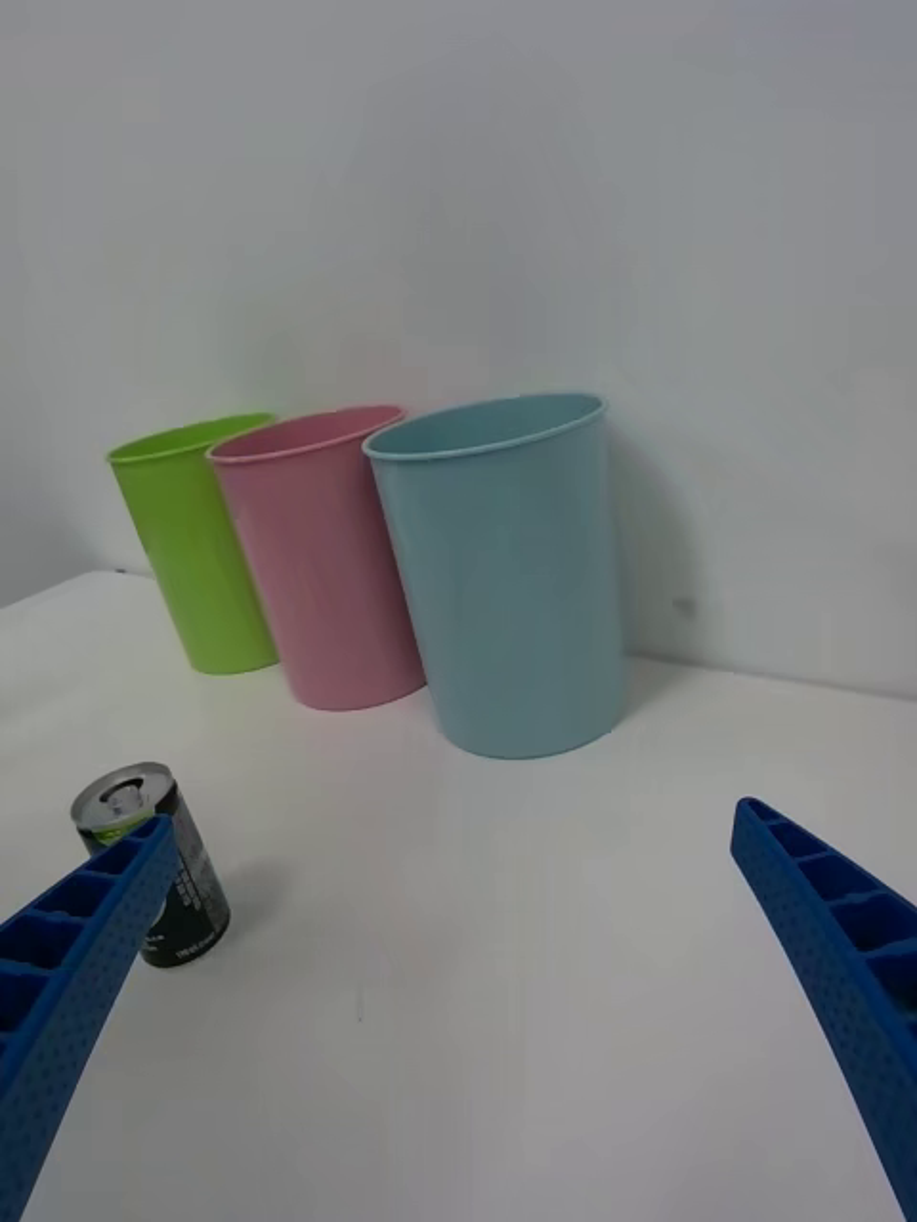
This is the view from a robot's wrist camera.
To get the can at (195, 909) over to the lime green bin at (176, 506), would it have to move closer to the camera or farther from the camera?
farther

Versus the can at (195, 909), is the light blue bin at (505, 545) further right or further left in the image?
right

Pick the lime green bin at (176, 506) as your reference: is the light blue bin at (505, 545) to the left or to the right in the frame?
right

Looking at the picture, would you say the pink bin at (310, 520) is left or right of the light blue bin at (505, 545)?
left

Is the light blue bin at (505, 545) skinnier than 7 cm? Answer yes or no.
no

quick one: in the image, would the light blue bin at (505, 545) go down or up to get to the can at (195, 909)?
down

